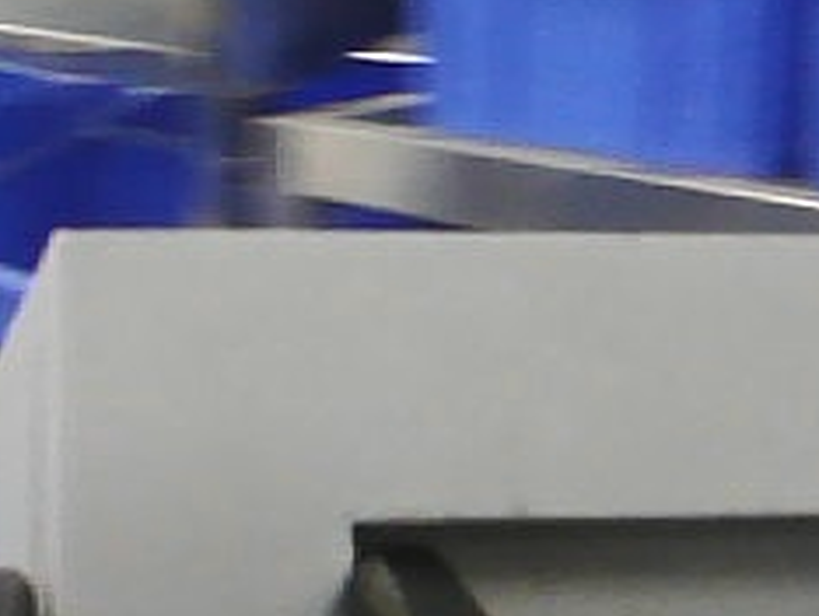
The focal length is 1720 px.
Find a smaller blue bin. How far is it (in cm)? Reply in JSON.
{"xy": [582, 43], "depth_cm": 130.6}
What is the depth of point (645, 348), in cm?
12.4
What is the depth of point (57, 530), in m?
0.11
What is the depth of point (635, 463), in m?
0.12
